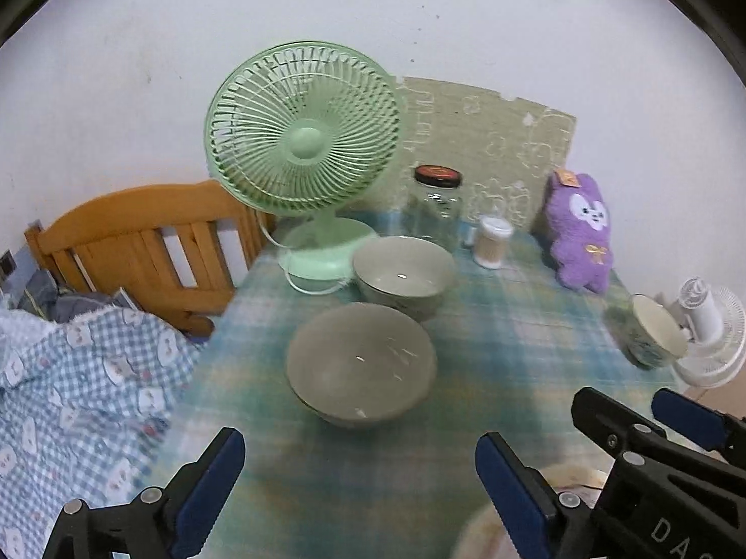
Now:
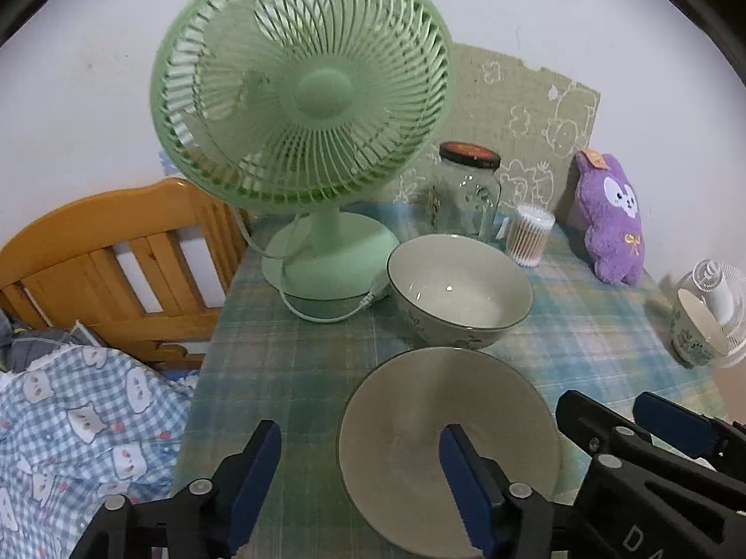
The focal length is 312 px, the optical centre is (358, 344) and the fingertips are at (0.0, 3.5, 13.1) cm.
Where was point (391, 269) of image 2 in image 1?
[356, 258]
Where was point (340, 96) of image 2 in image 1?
[317, 145]
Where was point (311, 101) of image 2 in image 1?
[298, 147]
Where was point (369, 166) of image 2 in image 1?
[341, 189]
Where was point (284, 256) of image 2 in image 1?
[293, 247]
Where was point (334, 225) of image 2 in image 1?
[330, 226]
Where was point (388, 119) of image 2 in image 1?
[352, 159]
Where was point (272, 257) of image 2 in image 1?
[283, 246]
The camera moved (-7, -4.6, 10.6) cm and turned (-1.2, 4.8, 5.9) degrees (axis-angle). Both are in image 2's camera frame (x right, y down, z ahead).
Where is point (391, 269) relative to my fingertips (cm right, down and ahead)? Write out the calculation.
Same point in image 1: (356, 258)
Lens distortion: small
With the camera's turn undone = (356, 258) rotated by (1.2, -4.8, -5.9) degrees = (320, 252)
Parallax in x = 320 - 391 = -71 px
Pixels from centre = 320 - 358 = -38 px
Depth = (focal length * move right - pixels from centre * move ahead) / parallax = (312 * (-7) - (-38) * 10.6) / (-71) = (-2184 - (-402.8)) / (-71) = -1781.2 / (-71) = 25.1 cm
Right of the camera ≈ 2.7 cm
Down from the camera ≈ -6.2 cm
Offset = (right, down, depth) - fingertips = (2.7, -6.2, 25.1) - (0.0, 3.5, 13.1) = (2.7, -9.7, 12.0) cm
Between the fingers? no
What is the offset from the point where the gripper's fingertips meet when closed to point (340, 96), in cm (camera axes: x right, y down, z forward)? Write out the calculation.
Same point in image 1: (317, 145)
Lens distortion: too large to triangulate
Estimated depth ≈ 14.0 cm
Right of the camera ≈ -1.1 cm
Down from the camera ≈ -14.6 cm
Offset = (right, down, depth) - fingertips = (-1.1, -14.6, 14.0) - (0.0, 3.5, 13.1) = (-1.1, -18.1, 0.9) cm
Between the fingers? no
